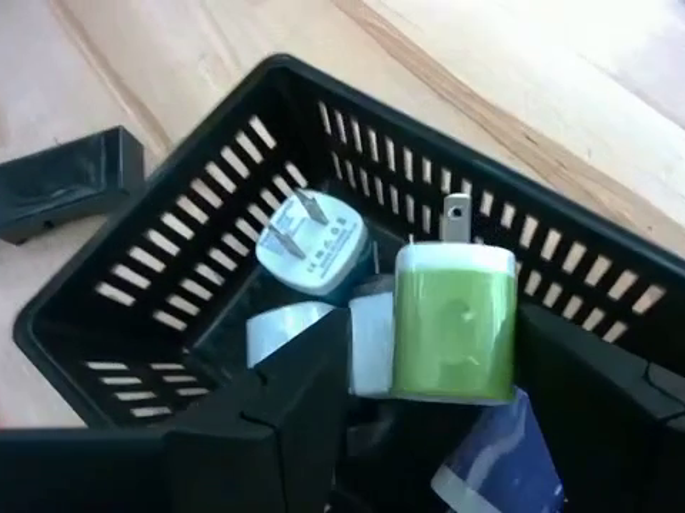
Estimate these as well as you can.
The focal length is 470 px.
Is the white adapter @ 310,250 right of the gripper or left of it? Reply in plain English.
To grasp the white adapter @ 310,250, the jaws have to slide left.
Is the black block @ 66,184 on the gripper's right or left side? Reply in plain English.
From the hand's current position, the black block @ 66,184 is to the left.
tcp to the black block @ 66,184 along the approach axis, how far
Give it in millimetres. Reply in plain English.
The forward distance from the fingertips along the approach axis to the black block @ 66,184 is 94 mm.
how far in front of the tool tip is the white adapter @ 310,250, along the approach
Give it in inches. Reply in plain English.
The forward offset of the white adapter @ 310,250 from the gripper's fingertips along the gripper's pointing direction is 1.5 in.
